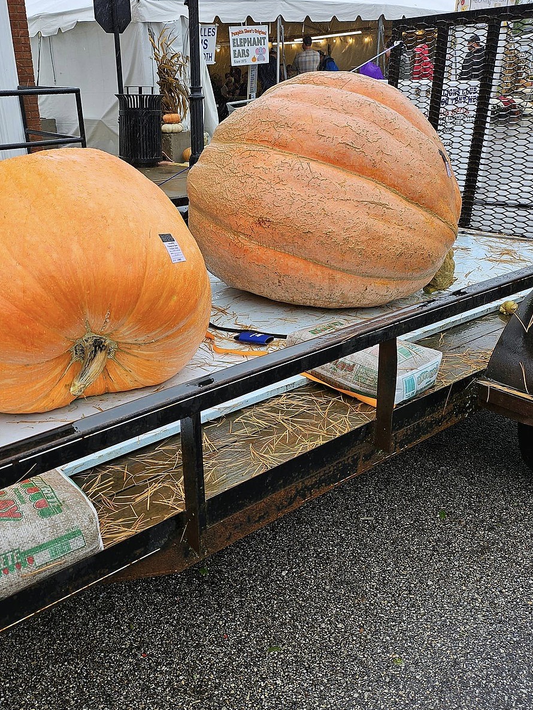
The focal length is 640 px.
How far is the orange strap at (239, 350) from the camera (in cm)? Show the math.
Opposite edges: (205, 336), (266, 354)
Physical size ≈ 23.9 cm
Size in the image = √((266 − 205)² + (354 − 336)²) = 64 px
Distance = focal length × physical size ÷ size in the image = 640 × 23.9 ÷ 64 = 239.0 cm
